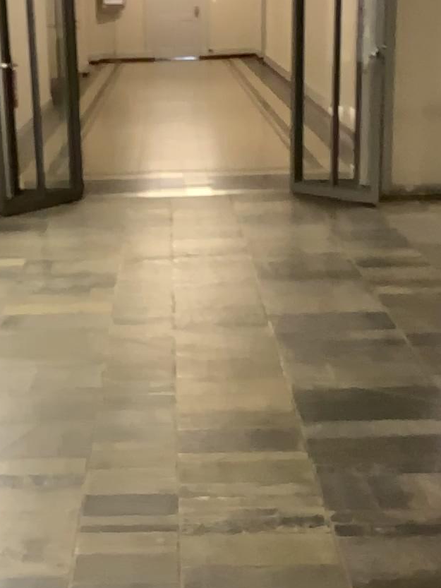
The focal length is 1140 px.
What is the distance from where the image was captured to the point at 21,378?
15.3ft

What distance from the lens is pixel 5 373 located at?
473 centimetres

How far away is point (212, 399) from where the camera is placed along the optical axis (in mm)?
4415

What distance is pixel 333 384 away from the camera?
458cm
